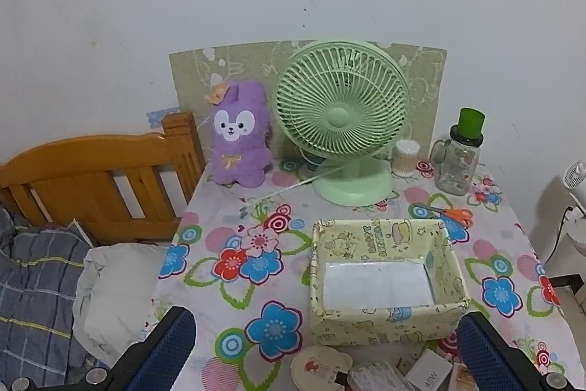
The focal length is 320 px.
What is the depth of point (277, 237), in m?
0.562
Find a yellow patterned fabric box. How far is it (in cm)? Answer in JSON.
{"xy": [386, 324], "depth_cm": 35.5}
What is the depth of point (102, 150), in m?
0.655
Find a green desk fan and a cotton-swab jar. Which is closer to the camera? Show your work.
Green desk fan: at (343, 116), depth ≈ 44.5 cm
Cotton-swab jar: at (406, 158), depth ≈ 66.2 cm
Comparison: 44.5 < 66.2
Closer: green desk fan
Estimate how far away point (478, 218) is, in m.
0.596
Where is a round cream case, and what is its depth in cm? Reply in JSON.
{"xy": [318, 371], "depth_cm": 37.6}
